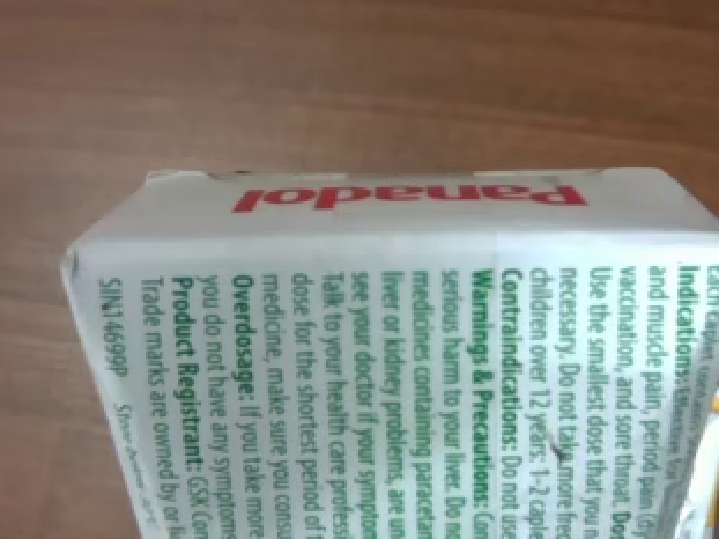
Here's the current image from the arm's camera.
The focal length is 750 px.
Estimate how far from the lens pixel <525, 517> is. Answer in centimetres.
5.9
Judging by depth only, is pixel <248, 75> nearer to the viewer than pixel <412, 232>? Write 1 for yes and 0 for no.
0
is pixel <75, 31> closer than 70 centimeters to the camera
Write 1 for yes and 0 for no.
1
